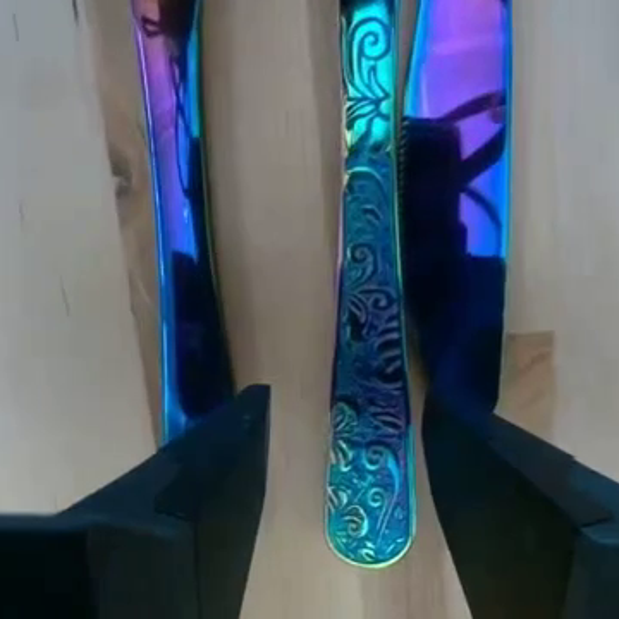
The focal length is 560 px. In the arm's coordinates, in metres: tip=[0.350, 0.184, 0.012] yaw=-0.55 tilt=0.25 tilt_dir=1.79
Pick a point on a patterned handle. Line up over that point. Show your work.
Patterned handle: at (365, 294)
Spot straight below the gripper: (348, 412)
Offset right in the picture ≈ 0.003 m
Offset up in the picture ≈ 0.024 m
Picture right, in the arm's axes = (cos(yaw), sin(yaw)) = (cos(-0.55), sin(-0.55)) = (0.853, -0.523)
Picture up, in the arm's axes = (-sin(yaw), cos(yaw)) = (0.523, 0.853)
Move = offset right × picture right + offset up × picture up = 0.003 × (0.853, -0.523) + 0.024 × (0.523, 0.853) = (0.015, 0.019) m
Goal = tip + move = (0.350, 0.184) + (0.015, 0.019) = (0.365, 0.203) m
Length of the move = √(0.015² + 0.019²) = 0.024 m
Lined up already (within 0.02 m)? 0.024 ≥ 0.02, so no
